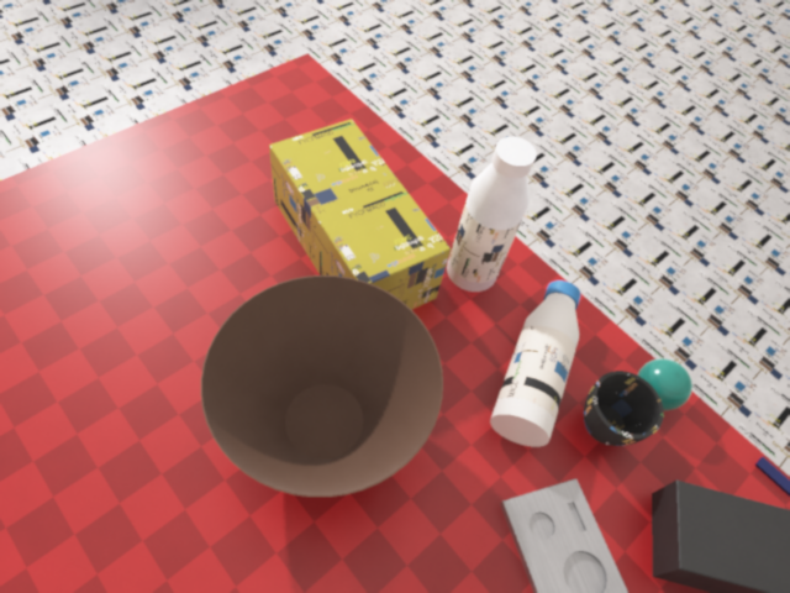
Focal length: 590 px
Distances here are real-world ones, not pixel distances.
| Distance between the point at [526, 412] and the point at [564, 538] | 94 mm |
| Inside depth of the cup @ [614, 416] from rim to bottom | 42 mm |
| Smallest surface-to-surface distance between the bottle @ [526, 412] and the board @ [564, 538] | 30 mm |
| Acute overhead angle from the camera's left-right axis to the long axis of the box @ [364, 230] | 59 degrees |
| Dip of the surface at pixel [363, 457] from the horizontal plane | 56 degrees |
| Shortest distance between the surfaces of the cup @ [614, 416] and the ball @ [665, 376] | 9 mm |
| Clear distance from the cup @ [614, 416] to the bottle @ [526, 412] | 19 mm |
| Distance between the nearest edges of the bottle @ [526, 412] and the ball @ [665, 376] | 56 mm |
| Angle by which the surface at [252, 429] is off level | 58 degrees |
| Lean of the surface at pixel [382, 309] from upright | 23 degrees |
